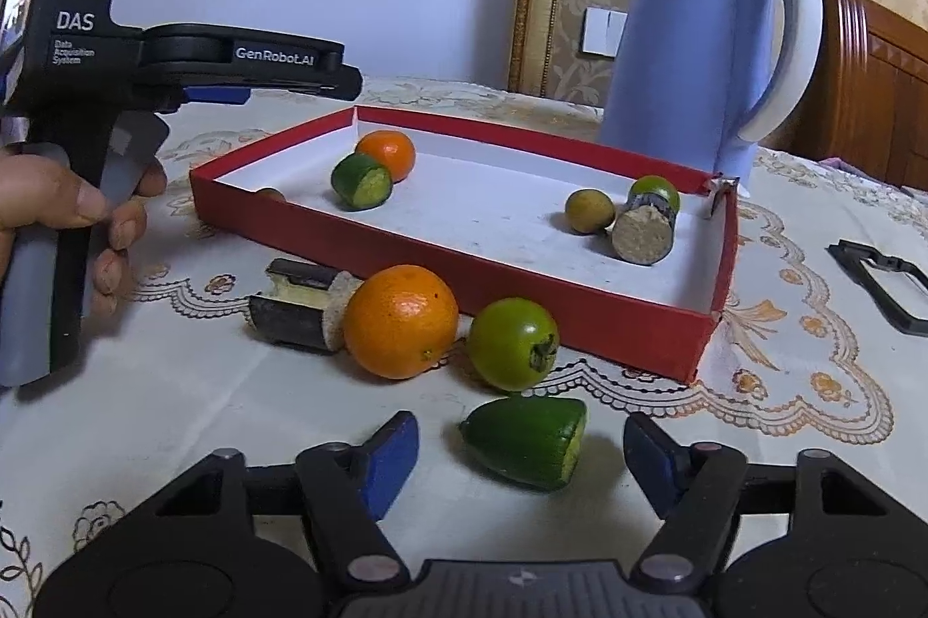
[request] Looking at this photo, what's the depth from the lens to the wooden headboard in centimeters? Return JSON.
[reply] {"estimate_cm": 81.1}
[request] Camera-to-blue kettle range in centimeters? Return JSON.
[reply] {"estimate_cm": 35.7}
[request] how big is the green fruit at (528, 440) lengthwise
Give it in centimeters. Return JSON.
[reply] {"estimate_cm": 3.8}
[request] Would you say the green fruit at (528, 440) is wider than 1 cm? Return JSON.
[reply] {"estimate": true}
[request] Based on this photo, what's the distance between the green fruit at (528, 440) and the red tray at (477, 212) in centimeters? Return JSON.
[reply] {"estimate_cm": 20.0}
